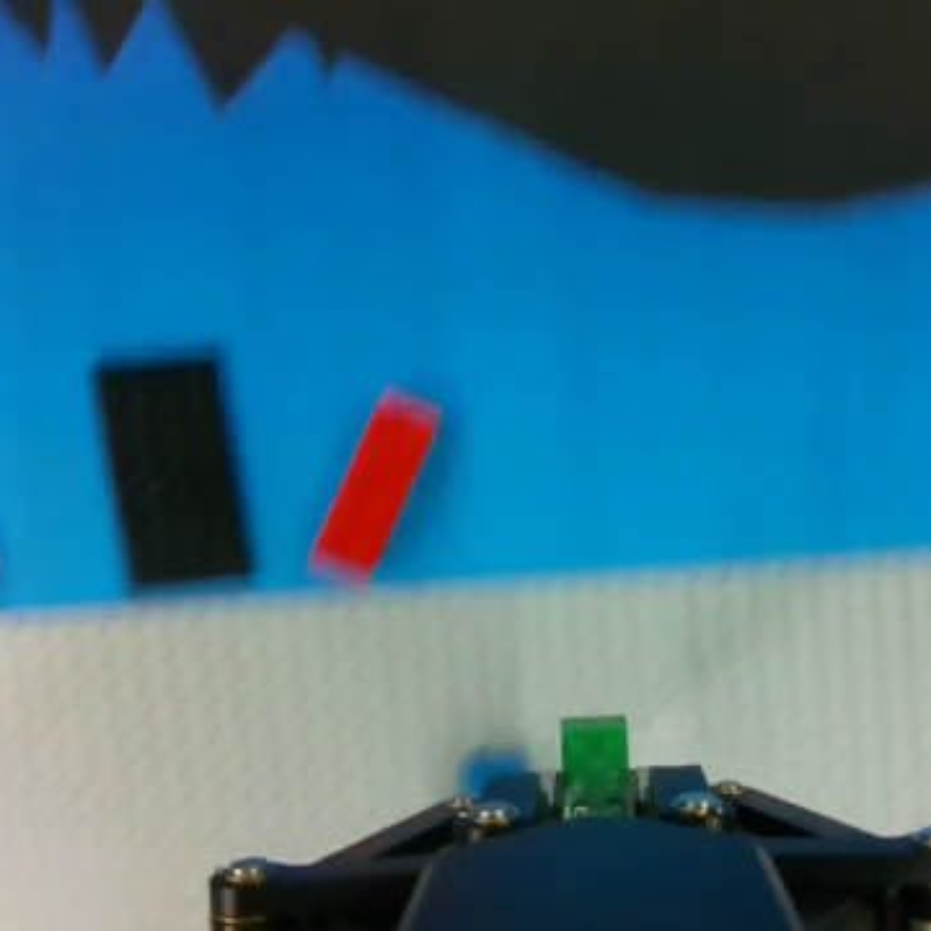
If I'm looking through this camera, how far away is the red block at (394, 448)? Report lengths in centimeters. A rough figure will do. Write numbers in words. Answer: Thirty centimetres.
How long do you think the red block at (394, 448) is? Report lengths in centimeters. A rough figure will do. Write numbers in words. Answer: Five centimetres.
need distance the grey studded baseplate at (32, 761) to the red block at (394, 448)
Report lengths in centimeters. A rough figure will do. Write numbers in words. Answer: Thirteen centimetres.
Is the red block at (394, 448)'s width under 4 centimetres? Yes or no? Answer: Yes.
